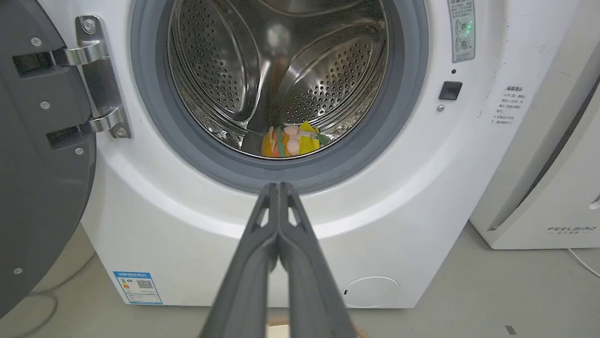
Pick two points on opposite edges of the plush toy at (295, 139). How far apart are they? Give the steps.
Physical size ≈ 14.1 cm
Edges: (262, 144), (323, 135)
Apparent size = √((323 - 262)² + (144 - 135)²) = 62 px
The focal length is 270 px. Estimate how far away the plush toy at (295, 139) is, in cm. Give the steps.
Distance = focal length × physical size / apparent size = 270 × 14.1 / 62 = 61.4 cm
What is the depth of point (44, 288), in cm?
60.6
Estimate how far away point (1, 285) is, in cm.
29.0
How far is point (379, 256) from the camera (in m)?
0.47
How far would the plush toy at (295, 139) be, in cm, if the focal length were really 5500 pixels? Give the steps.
Distance = focal length × physical size / apparent size = 5500 × 14.1 / 62 = 1250.8 cm
